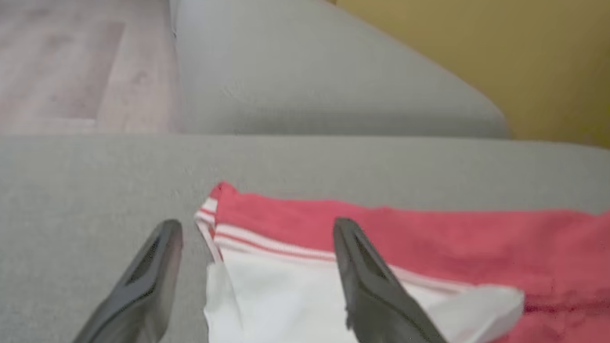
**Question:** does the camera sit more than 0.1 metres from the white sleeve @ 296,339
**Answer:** Yes

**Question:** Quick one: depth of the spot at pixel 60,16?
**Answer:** Approx. 1.925 metres

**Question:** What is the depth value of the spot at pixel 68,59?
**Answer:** Approx. 1.459 metres

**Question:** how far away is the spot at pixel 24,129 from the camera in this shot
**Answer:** Approx. 0.987 metres

